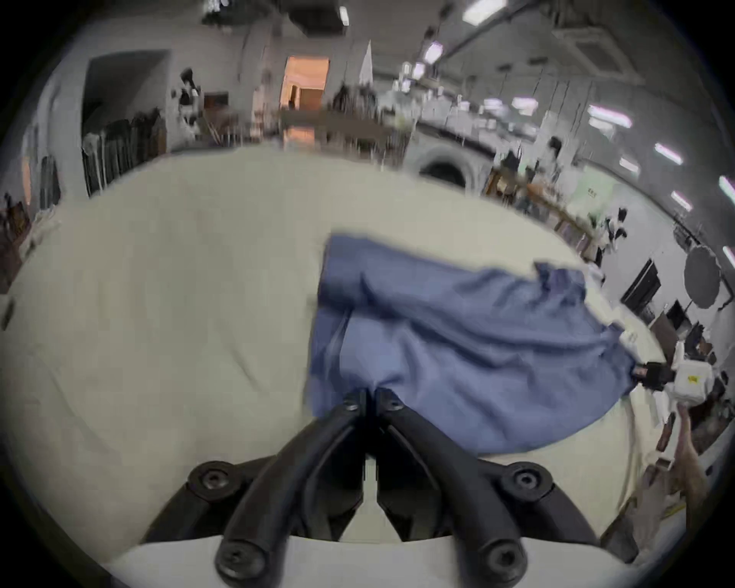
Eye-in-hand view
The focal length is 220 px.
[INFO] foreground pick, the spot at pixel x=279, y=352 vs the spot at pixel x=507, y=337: spot at pixel x=279, y=352
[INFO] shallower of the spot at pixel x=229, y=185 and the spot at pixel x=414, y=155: spot at pixel x=229, y=185
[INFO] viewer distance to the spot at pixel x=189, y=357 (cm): 13.6
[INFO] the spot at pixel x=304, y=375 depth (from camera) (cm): 15.8
